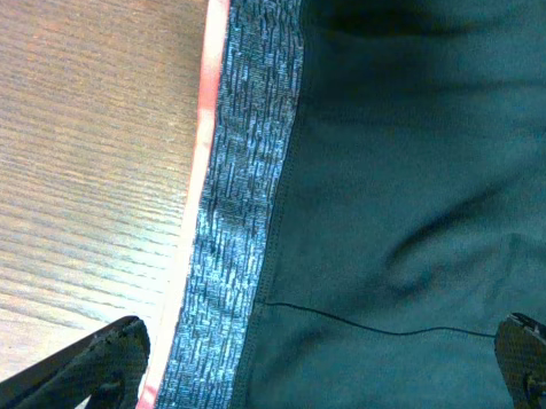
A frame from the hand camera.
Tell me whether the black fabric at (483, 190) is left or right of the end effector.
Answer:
From the hand's current position, the black fabric at (483, 190) is to the right.
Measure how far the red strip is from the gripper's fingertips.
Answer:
The distance separating the red strip from the fingertips is 0.161m.
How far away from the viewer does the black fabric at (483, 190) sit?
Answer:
The distance from the camera to the black fabric at (483, 190) is 0.219m.
